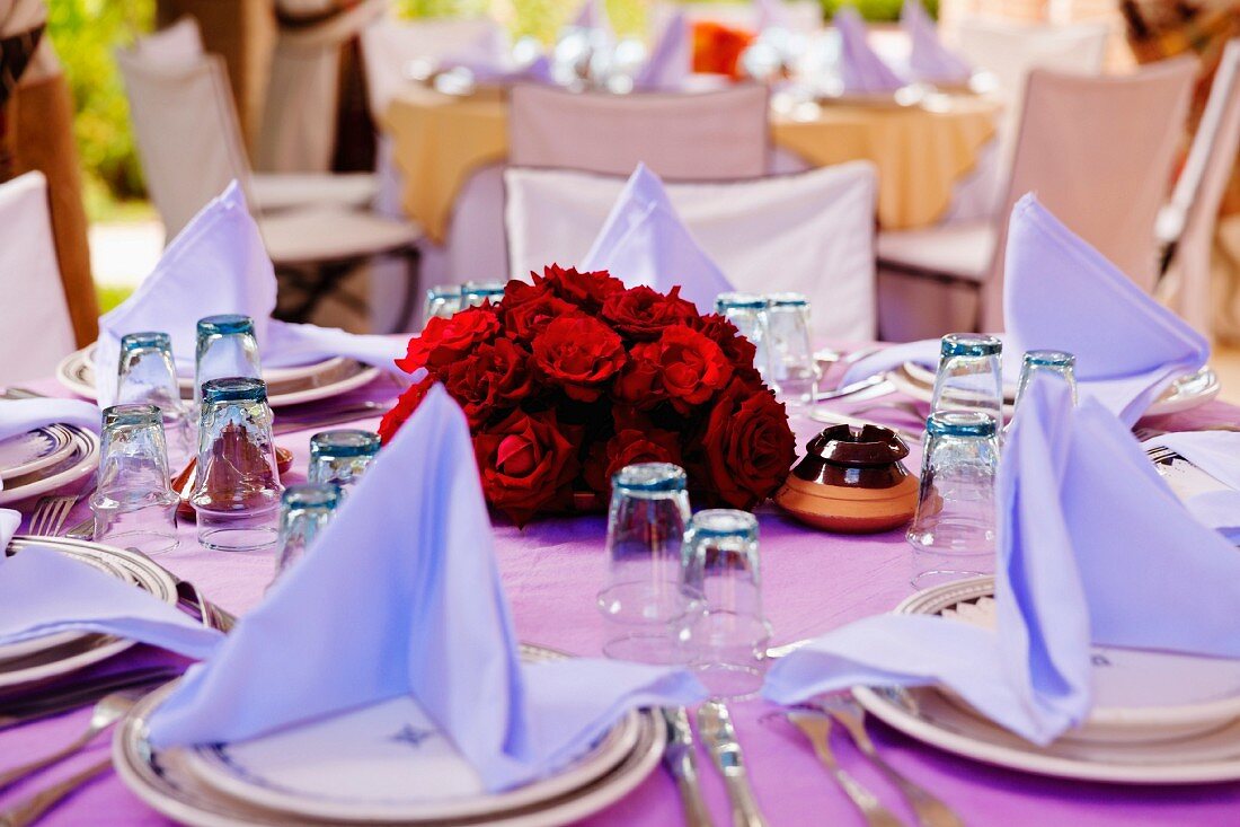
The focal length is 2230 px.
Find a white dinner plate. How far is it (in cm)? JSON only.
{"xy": [1162, 406], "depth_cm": 182.0}
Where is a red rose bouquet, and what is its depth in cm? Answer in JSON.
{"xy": [599, 393], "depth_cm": 154.0}
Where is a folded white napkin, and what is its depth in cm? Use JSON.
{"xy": [410, 628], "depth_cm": 130.3}
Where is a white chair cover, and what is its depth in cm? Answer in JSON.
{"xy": [728, 232], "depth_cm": 259.9}
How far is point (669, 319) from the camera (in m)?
1.577
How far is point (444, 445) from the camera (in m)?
1.305
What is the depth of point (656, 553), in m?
1.385
